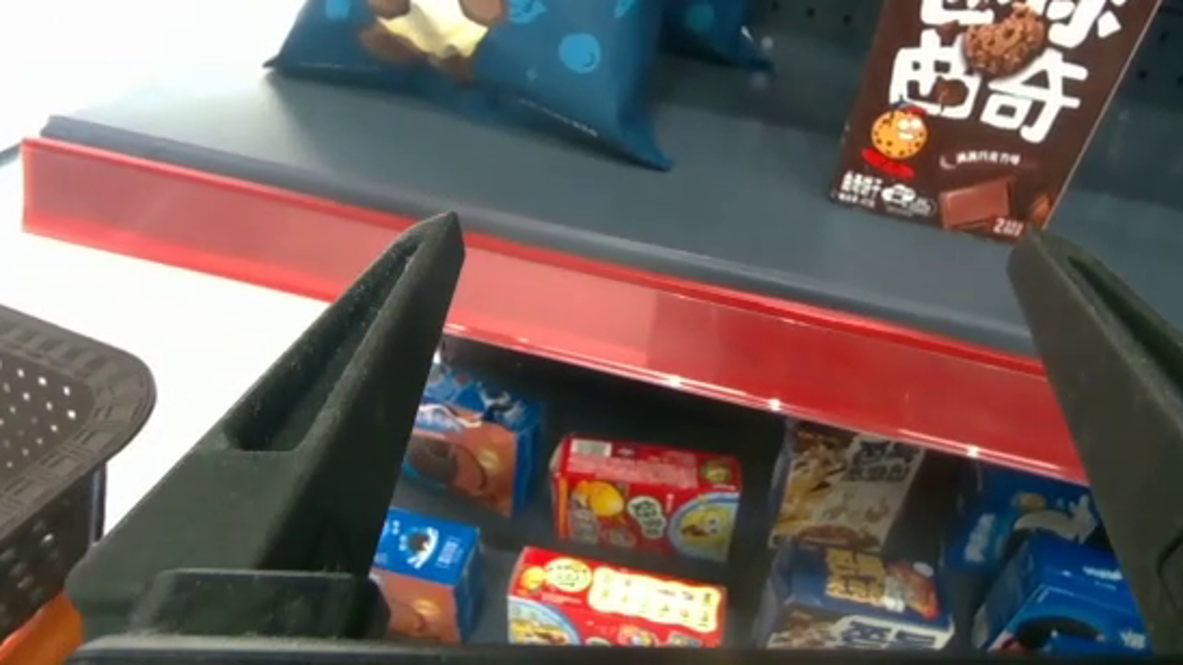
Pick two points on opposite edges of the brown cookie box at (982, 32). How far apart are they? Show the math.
Real size ~ 9.1 cm
Edges: (882, 5), (1124, 71)
Size in the image = sqrt((1124 - 882)**2 + (71 - 5)**2) = 251 px
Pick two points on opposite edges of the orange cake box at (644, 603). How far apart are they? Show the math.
Real size ~ 15.3 cm
Edges: (508, 593), (723, 610)
Size in the image = sqrt((723 - 508)**2 + (610 - 593)**2) = 216 px
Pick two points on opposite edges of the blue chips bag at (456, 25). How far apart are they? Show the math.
Real size ~ 17.0 cm
Edges: (295, 24), (659, 28)
Size in the image = sqrt((659 - 295)**2 + (28 - 24)**2) = 364 px
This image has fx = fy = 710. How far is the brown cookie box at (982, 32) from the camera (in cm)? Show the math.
Distance = focal length * real size / size in the image = 710 * 9.1 / 251 = 25.7 cm
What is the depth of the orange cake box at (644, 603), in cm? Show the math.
Distance = focal length * real size / size in the image = 710 * 15.3 / 216 = 50.3 cm
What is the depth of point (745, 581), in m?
0.606
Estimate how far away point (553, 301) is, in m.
0.276
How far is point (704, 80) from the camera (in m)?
0.409
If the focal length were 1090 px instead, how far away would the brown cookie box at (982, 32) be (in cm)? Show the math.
Distance = focal length * real size / size in the image = 1090 * 9.1 / 251 = 39.5 cm
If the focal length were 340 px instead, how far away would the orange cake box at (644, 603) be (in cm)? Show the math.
Distance = focal length * real size / size in the image = 340 * 15.3 / 216 = 24.1 cm
